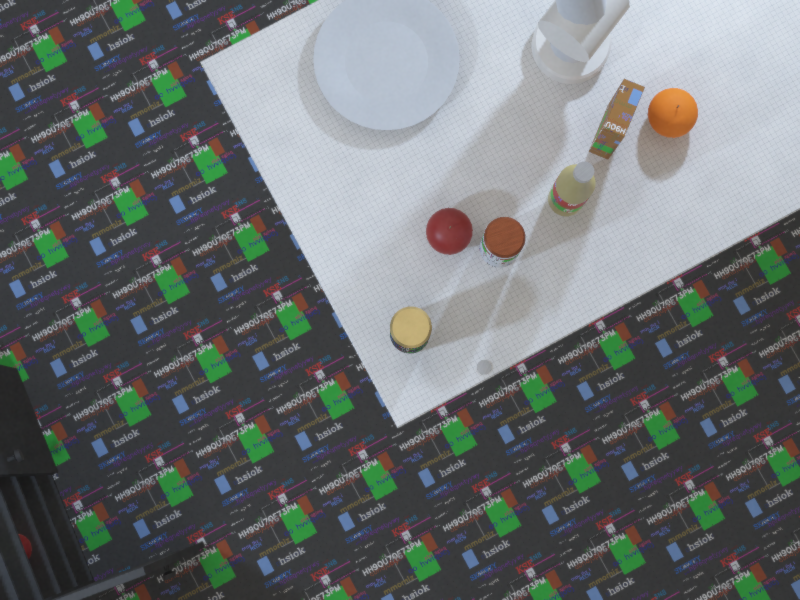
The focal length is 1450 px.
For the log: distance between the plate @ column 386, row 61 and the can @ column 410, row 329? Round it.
0.5 meters
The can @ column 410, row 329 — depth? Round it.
2.3 meters
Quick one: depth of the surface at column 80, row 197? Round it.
3.3 meters
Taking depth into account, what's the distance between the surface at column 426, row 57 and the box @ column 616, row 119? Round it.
0.4 meters
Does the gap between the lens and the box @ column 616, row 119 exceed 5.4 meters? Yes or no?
no
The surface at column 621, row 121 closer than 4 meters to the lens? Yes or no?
yes
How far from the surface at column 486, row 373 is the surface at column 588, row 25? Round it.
0.6 meters
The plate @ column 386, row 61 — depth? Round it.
2.4 meters
